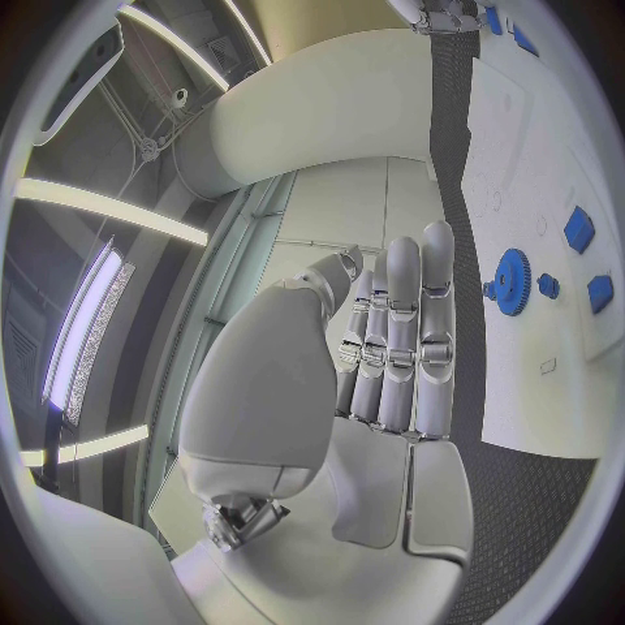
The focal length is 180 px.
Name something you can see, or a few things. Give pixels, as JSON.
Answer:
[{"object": "gear", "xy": [509, 279]}]

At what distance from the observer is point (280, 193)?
185.6cm

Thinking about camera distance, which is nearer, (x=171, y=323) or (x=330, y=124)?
(x=330, y=124)

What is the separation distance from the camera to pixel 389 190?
1.218 m

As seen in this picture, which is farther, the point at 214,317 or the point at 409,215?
the point at 214,317

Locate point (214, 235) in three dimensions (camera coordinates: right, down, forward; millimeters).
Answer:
(-986, -625, 1512)

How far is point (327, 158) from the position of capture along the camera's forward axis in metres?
1.023

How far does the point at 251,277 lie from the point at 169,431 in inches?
71.75

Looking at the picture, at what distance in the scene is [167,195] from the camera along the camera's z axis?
4.028 ft

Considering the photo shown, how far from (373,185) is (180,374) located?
96.22 inches

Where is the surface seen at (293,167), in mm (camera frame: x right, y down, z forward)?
(-157, -875, 1141)

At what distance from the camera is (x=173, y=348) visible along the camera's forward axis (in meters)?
1.521

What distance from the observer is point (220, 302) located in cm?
173.6

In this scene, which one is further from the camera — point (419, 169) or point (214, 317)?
point (214, 317)

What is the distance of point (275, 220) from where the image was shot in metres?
1.759

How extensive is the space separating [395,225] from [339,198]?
0.499 metres

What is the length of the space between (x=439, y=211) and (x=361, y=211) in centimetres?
61.2

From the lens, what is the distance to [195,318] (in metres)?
1.635
